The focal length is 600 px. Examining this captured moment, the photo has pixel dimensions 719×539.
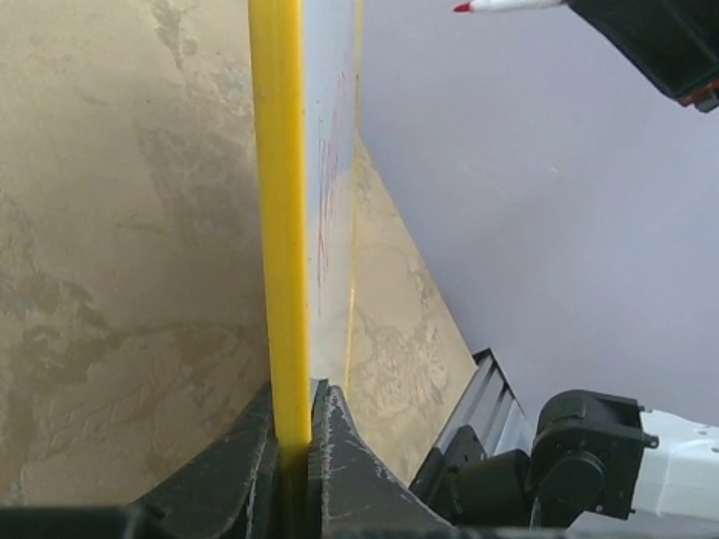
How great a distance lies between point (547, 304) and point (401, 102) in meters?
0.294

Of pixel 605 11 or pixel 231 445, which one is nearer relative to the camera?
pixel 231 445

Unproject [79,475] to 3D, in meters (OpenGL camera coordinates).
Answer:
(-0.110, -0.080, -0.225)

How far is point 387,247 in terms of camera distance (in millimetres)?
627

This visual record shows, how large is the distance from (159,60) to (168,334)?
0.212m

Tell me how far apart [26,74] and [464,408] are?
46.8 cm

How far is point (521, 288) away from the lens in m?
0.721

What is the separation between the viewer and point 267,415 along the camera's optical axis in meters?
0.122

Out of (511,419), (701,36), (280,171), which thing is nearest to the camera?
(280,171)

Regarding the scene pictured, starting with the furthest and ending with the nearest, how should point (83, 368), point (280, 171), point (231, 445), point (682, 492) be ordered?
point (682, 492) > point (83, 368) > point (231, 445) > point (280, 171)

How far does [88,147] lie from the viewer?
31.3 cm

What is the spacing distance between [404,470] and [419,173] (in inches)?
15.49

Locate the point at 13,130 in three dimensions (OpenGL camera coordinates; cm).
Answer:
(-16.2, 6.5, -27.6)

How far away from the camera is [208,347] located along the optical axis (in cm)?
32.3

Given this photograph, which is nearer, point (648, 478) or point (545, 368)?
point (648, 478)

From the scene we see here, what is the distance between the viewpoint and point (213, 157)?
41.4 centimetres

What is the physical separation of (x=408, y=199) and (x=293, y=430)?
65.5 centimetres

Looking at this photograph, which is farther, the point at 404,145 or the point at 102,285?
the point at 404,145

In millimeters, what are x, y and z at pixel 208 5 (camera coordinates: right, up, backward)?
(-130, 226, -519)

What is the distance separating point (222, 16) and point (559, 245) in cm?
43.2

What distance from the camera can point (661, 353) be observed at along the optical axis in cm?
68.4

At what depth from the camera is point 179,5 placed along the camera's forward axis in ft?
1.554

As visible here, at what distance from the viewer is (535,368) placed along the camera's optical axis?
2.415ft
